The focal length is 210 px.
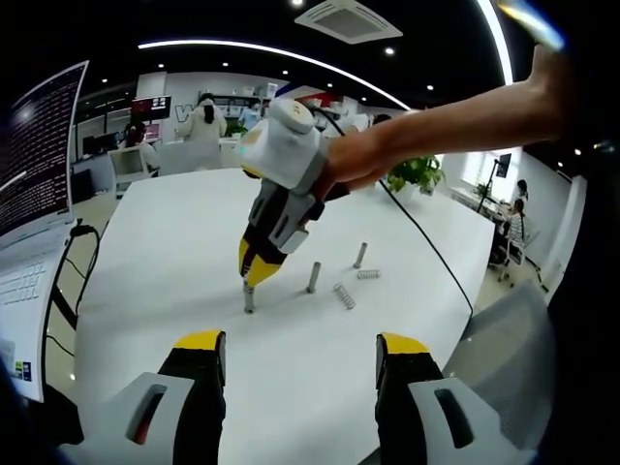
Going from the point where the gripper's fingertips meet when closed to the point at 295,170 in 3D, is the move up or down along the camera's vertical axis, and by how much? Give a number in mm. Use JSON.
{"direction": "up", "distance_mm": 120}

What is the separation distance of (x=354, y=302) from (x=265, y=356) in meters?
0.174

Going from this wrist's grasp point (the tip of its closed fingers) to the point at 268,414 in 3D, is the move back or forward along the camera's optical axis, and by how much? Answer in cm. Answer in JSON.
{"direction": "forward", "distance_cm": 4.7}

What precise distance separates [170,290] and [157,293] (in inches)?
0.97

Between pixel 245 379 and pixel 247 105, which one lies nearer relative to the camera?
pixel 245 379

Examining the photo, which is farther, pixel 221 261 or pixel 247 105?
pixel 247 105

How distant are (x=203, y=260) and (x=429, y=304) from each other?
462 mm

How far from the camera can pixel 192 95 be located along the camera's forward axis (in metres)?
3.868

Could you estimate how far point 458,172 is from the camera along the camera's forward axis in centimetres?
409.6

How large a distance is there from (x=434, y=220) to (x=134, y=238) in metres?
1.136

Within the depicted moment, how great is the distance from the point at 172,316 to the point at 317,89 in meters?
7.149

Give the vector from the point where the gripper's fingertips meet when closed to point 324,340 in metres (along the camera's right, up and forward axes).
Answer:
(0.023, -0.081, 0.149)

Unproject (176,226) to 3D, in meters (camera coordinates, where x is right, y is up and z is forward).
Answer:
(-0.333, 0.040, 0.458)

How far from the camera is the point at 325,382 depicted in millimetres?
208

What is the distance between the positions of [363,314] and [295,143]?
278mm

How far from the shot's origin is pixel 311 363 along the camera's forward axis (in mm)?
229

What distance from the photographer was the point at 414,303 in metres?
0.346

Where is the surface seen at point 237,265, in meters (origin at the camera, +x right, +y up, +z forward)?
(-0.127, -0.046, 0.373)

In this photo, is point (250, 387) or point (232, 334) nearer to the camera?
point (250, 387)

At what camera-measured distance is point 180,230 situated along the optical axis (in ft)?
1.466

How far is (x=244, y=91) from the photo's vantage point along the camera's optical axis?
174.73 inches

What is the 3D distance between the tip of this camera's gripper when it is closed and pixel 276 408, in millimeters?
143

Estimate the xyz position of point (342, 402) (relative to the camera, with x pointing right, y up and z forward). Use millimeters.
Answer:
(44, -190, 184)

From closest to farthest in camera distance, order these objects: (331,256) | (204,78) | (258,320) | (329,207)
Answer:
(258,320) → (331,256) → (329,207) → (204,78)

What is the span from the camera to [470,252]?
0.598m

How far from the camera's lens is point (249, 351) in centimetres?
23.2

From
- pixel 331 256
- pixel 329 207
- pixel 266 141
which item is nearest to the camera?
pixel 266 141
